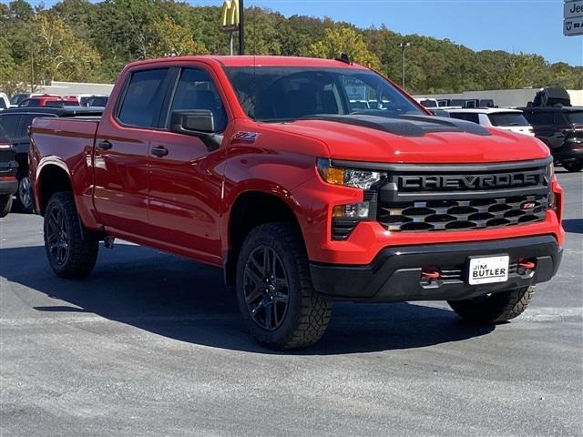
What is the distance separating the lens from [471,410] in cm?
496

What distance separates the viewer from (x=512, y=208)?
19.7ft

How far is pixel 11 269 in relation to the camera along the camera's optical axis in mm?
9633

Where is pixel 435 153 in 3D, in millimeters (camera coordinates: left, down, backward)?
(-894, -403, -5699)

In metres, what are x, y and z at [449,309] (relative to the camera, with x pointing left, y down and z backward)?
(-1.33, 0.76, -7.73)

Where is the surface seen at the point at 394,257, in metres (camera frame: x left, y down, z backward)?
(-0.62, 0.23, -5.54)

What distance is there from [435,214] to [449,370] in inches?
38.7

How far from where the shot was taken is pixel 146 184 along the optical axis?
736cm

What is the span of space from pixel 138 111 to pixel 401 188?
3011 mm

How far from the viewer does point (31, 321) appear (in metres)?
7.22

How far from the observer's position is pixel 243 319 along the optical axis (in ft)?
21.0

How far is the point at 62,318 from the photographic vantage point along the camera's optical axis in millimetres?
7359

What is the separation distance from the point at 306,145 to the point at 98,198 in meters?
2.99

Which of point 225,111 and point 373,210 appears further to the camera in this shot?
point 225,111

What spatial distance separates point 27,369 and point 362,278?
2.21m

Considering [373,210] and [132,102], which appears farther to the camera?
[132,102]

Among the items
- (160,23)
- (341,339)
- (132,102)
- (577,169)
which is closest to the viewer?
(341,339)

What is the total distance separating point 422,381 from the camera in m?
5.53

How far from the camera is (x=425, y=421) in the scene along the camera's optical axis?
15.8ft

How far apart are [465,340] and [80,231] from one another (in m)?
3.92

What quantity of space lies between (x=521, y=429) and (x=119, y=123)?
4.57 m

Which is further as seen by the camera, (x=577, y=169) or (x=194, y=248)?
(x=577, y=169)

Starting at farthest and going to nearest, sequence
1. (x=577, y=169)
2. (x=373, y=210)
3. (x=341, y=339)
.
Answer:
(x=577, y=169), (x=341, y=339), (x=373, y=210)
